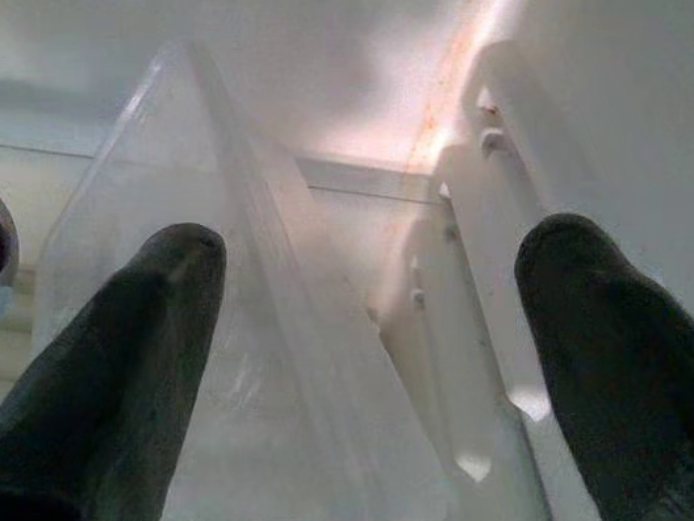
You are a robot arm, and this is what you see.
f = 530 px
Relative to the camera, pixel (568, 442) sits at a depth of 8.3 centimetres.
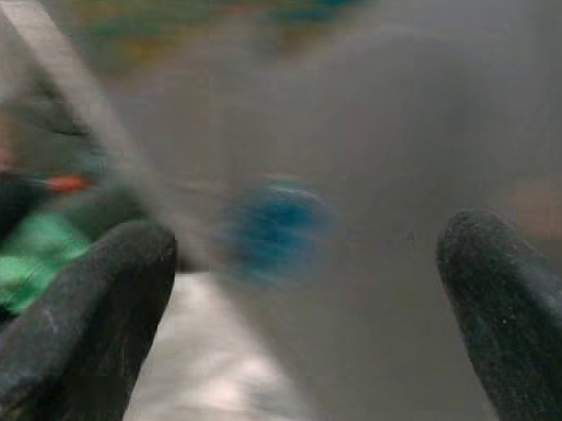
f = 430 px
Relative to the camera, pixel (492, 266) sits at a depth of 7.7 centimetres.
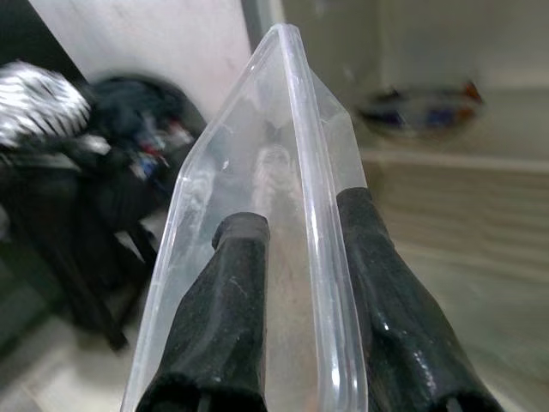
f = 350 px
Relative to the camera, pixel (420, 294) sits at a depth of 6.3 centimetres.
